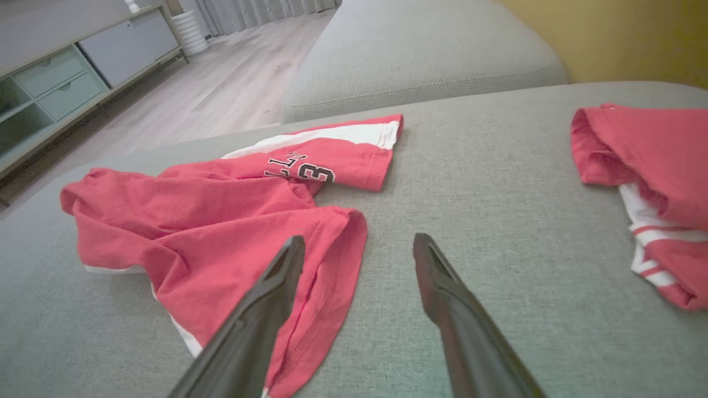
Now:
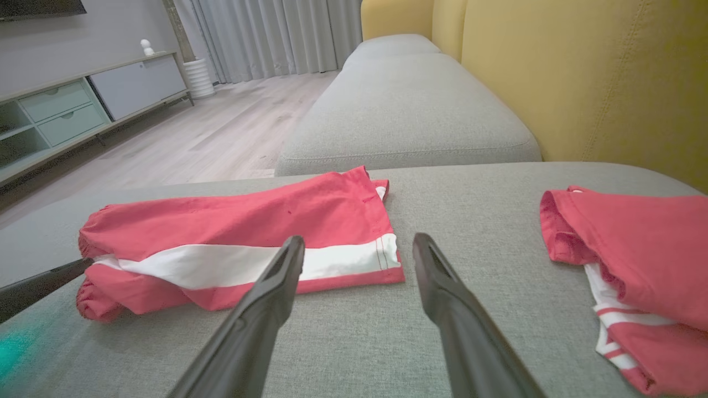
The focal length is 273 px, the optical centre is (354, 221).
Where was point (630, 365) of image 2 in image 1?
[669, 281]
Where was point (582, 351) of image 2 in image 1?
[616, 271]
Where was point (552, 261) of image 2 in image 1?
[584, 183]
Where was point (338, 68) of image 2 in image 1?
[337, 5]
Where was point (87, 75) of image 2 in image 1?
[76, 41]
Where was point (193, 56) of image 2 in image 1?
[181, 9]
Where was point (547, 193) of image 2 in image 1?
[580, 112]
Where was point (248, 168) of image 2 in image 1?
[253, 124]
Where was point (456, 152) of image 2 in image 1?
[474, 82]
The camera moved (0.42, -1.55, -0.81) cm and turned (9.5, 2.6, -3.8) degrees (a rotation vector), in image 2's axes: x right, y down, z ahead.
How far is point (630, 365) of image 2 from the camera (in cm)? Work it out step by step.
In image 1: (669, 281)
Lens distortion: too large to triangulate
Depth ~ 15.2 cm
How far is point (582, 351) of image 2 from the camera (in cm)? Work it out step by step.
In image 1: (616, 271)
Lens distortion: too large to triangulate
Depth ~ 16.7 cm
